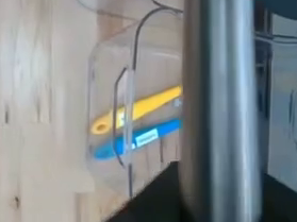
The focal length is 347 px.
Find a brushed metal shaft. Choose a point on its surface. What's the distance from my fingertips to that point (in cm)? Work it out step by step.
Where the fingertips would meet: pixel (212, 176), depth ≈ 10.9 cm
Brushed metal shaft: pixel (217, 62), depth ≈ 7.6 cm
Forward = object depth - fingertip depth = 7.6 - 10.9 = -3.3 cm
Right of the fingertips ≈ -0.2 cm
Down from the fingertips ≈ -3.1 cm
Total distance = sqrt(forward^2 + right^2 + down^2) = sqrt((-3.3)^2 + (-0.2)^2 + (-3.1)^2) = 4.5 cm
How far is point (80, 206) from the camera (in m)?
0.341
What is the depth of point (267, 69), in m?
0.470
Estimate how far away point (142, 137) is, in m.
0.362
